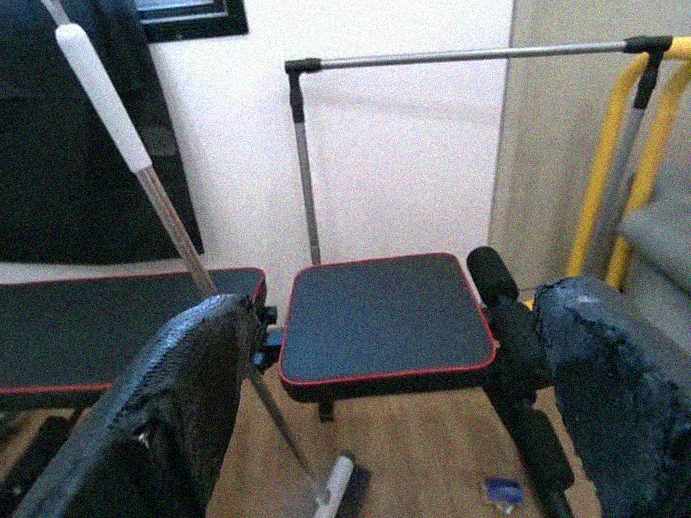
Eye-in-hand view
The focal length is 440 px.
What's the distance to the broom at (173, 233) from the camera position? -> 467 mm
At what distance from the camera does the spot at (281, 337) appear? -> 664 mm
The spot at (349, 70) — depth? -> 864 mm
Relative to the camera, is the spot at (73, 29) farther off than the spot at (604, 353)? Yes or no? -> Yes
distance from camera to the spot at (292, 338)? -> 606 mm
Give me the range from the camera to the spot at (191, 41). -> 824 mm
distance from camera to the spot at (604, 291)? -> 85 mm
